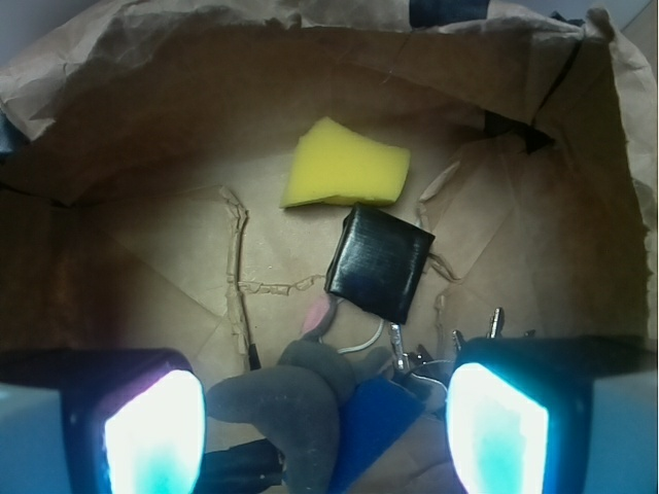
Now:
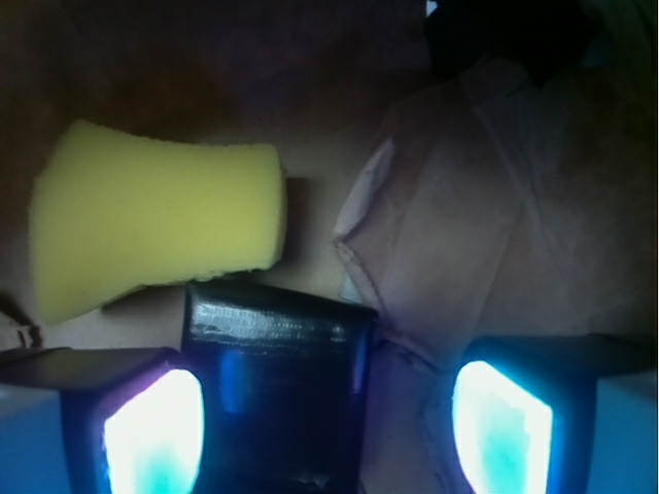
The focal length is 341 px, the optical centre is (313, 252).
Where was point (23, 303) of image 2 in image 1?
[240, 195]
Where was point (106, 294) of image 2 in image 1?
[323, 195]
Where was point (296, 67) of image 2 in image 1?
[417, 112]
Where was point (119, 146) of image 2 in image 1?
[344, 133]
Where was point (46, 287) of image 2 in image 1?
[296, 185]
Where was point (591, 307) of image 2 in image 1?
[536, 267]
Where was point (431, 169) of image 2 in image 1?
[471, 180]
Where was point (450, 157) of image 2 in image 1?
[482, 176]
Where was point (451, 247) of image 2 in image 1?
[472, 220]
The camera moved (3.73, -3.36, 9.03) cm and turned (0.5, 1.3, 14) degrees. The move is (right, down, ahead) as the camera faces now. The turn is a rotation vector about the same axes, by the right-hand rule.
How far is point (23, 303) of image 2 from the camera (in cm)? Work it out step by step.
In image 1: (240, 195)
Lens distortion: too large to triangulate
Depth by eye ≈ 9.6 cm
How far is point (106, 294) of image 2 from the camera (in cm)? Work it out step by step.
In image 1: (323, 195)
Lens distortion: small
Without the rotation = (323, 195) rotated by (-0.5, -1.3, -14) degrees = (302, 198)
Shift in x = 302 − 106 = 196 px
Pixels from centre = 302 − 313 = -11 px
Depth = (focal length × move right − pixels from centre × move ahead) ÷ shift = (341 × 3.73 − (-11) × 9.03) ÷ 196 = (1271.93 − (-99.33)) ÷ 196 = 1371.26 ÷ 196 = 7.0 cm
